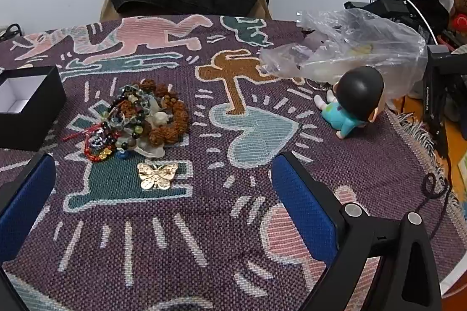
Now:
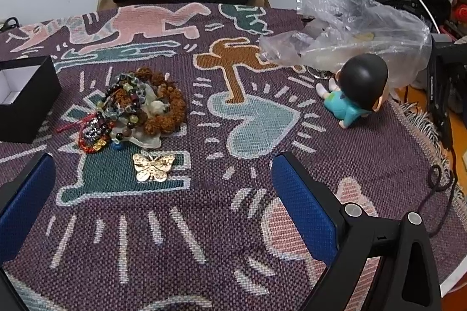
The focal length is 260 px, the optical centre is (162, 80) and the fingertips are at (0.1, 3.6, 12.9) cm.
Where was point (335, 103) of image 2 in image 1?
[332, 115]
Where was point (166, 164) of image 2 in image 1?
[170, 172]
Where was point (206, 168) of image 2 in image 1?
[208, 177]
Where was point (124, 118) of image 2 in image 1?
[129, 129]
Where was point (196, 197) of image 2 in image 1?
[198, 204]
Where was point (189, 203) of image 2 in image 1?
[191, 210]
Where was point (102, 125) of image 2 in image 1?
[107, 135]
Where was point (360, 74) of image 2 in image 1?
[356, 87]
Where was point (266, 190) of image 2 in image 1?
[265, 198]
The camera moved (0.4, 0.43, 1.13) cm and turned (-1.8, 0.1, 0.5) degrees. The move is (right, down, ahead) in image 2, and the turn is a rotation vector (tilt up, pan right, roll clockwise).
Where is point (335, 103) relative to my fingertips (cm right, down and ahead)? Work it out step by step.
Same point in image 1: (332, 115)
Lens distortion: too large to triangulate
Depth: about 26.1 cm
Right of the camera: about 20.8 cm
Down from the camera: about 2.8 cm
From the fingertips = (right, down, depth) - fingertips = (20.8, 2.8, 26.1) - (0.1, 3.6, 12.9) = (20.7, -0.8, 13.2) cm
If I closed now, would that point be between the fingertips? no
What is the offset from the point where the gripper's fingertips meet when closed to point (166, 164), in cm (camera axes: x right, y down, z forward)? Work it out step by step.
Same point in image 1: (170, 172)
Lens distortion: small
Without the rotation = (170, 172) rotated by (1.8, -0.1, -0.5) degrees = (170, 163)
Parallax in x = 170 - 166 = 4 px, too small to triangulate
Depth: about 23.8 cm
Right of the camera: about 0.4 cm
Down from the camera: about 7.9 cm
From the fingertips = (right, down, depth) - fingertips = (0.4, 7.9, 23.8) - (0.1, 3.6, 12.9) = (0.3, 4.3, 10.9) cm
If I closed now, would that point be between the fingertips? no
